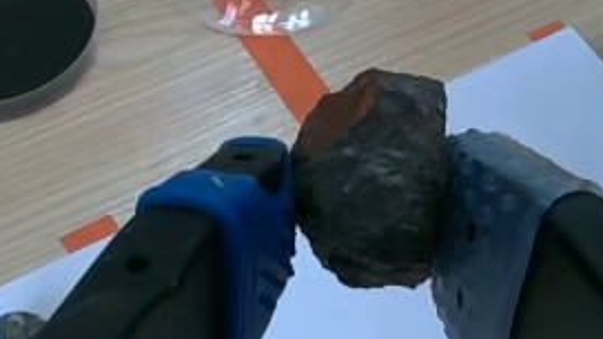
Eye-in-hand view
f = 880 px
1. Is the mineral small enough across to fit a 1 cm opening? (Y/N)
N
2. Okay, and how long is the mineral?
My estimate is 3.4 cm.
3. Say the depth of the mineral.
It's about 12.6 cm away.
